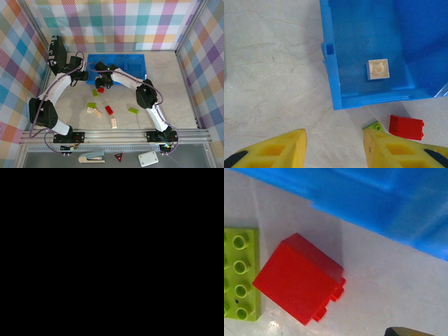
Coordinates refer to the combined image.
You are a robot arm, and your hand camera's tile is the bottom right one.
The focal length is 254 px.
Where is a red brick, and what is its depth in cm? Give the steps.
Location: (300, 278)
Endpoints: (271, 256), (330, 301)
Size in pixels = √((330 − 271)² + (301 − 256)²) = 74 px
Actual size ≈ 4.0 cm
Distance = focal length × actual size ÷ size in pixels = 254 × 4.0 ÷ 74 = 13.7 cm
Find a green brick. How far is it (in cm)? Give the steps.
Location: (234, 273)
Endpoints: (234, 227), (236, 319)
Size in pixels = √((236 − 234)² + (319 − 227)²) = 92 px
Actual size ≈ 6.1 cm
Distance = focal length × actual size ÷ size in pixels = 254 × 6.1 ÷ 92 = 16.8 cm
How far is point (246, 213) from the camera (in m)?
0.168
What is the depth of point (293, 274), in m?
0.134
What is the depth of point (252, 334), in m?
0.185
